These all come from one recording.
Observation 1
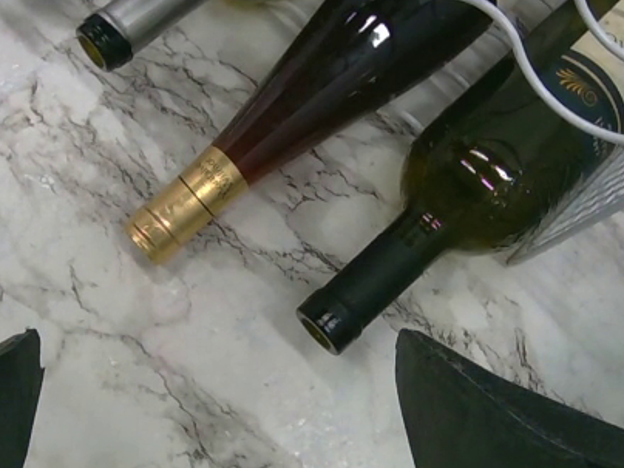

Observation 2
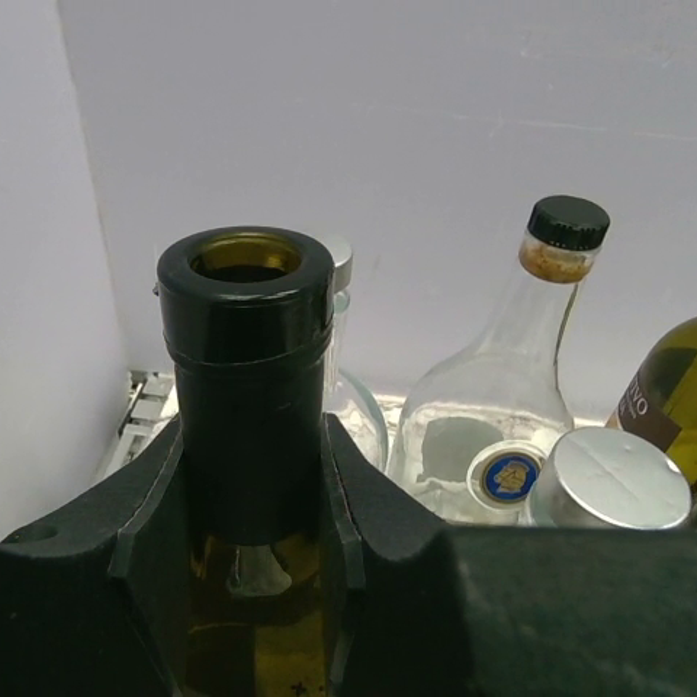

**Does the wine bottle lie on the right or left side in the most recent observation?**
left

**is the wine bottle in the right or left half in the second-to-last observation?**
right

